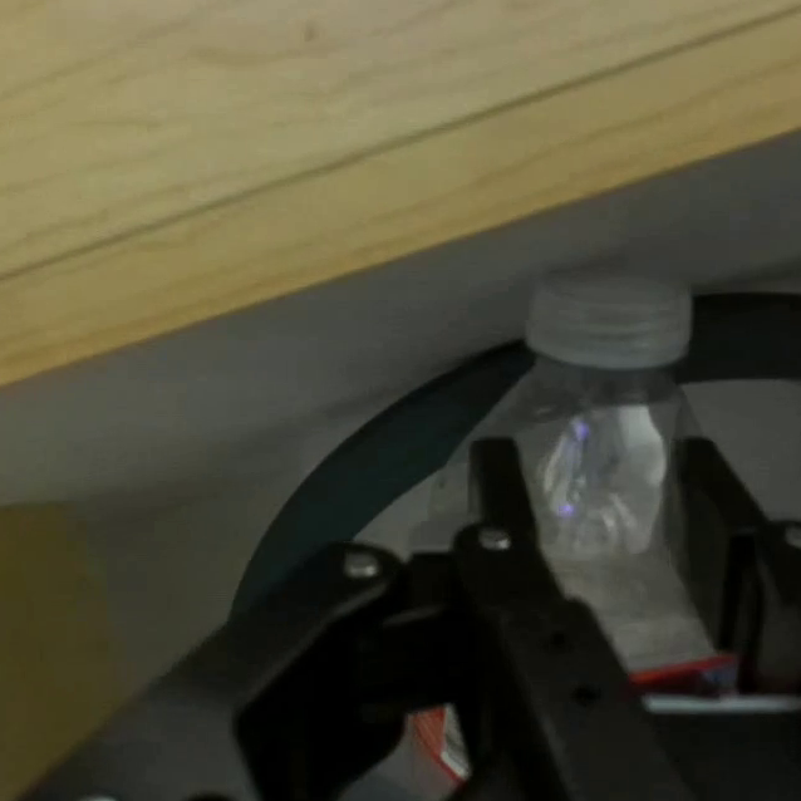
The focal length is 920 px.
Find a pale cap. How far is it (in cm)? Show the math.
Location: (610, 320)
Edges: (529, 314), (690, 327)
Apparent size = √((690 - 529)² + (327 - 314)²) = 162 px
Physical size ≈ 3.0 cm
Distance from the camera = focal length · physical size / apparent size = 920 · 3.0 / 162 = 17.0 cm
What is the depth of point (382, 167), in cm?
13.4
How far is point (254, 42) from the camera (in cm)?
13.6
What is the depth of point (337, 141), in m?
0.14
